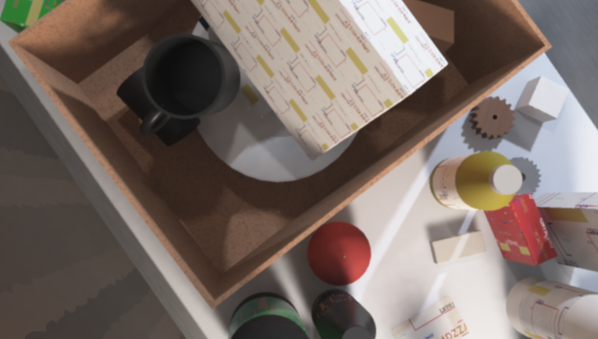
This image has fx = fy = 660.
Could you check which is nearer to the camera, the block @ (457, 246) or the bottle @ (475, 181)?
the bottle
I'd like the distance from the camera to the mug @ (187, 80).
0.674 metres
What distance is the gear @ (492, 118) from the camera at?
0.824 metres
Which lies at the greater depth: the spot at pixel (508, 44) or the spot at pixel (247, 237)?
the spot at pixel (247, 237)
please estimate depth for the spot at pixel (213, 271)
0.746 metres
Quick one: depth of the spot at pixel (486, 52)?
0.738 metres
